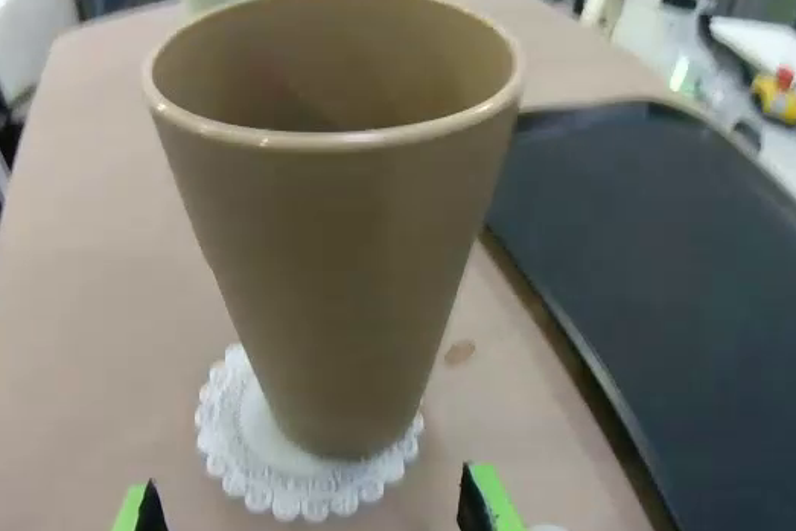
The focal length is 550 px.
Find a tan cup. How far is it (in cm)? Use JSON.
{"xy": [332, 206], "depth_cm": 9.6}
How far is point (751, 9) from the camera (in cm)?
199.4
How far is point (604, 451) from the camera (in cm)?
20.9
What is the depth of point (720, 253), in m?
0.273
